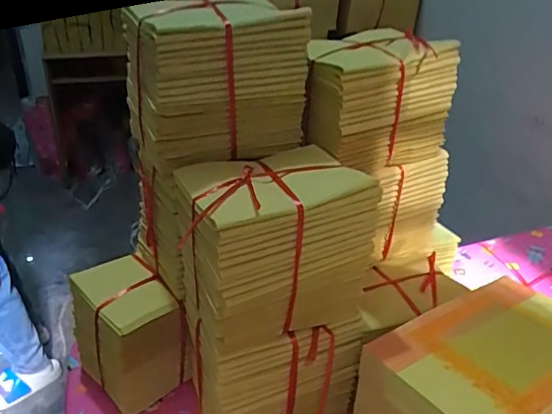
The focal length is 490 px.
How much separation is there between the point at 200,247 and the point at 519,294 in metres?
0.362

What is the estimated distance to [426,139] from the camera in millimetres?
568

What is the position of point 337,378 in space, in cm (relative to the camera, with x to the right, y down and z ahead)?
(6.9, 19.1, 54.1)

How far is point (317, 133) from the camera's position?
1.685 ft

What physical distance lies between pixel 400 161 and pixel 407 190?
4.8cm

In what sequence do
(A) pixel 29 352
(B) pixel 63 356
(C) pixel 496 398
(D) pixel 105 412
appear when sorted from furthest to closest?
(B) pixel 63 356 → (A) pixel 29 352 → (D) pixel 105 412 → (C) pixel 496 398

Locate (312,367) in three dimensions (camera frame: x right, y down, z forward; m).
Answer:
(0.039, 0.170, 0.514)

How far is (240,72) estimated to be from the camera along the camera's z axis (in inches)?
18.31

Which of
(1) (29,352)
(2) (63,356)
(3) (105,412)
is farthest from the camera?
(2) (63,356)

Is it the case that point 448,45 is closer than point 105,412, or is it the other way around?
point 448,45

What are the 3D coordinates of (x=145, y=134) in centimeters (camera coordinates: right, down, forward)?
(-14.7, -8.2, 54.9)

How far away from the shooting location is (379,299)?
22.73 inches

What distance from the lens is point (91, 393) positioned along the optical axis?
1.987 feet

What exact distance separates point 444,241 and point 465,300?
0.521 feet

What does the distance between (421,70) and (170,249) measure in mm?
332

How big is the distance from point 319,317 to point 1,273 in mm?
1283

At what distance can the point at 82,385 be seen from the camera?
61.4cm

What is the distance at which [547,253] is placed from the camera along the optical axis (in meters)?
0.907

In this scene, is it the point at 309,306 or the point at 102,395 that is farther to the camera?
the point at 102,395

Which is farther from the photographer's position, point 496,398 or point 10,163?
point 10,163

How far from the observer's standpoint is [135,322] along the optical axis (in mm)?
514

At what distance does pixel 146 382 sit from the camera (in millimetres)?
560

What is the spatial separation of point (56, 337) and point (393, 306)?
1.592 metres
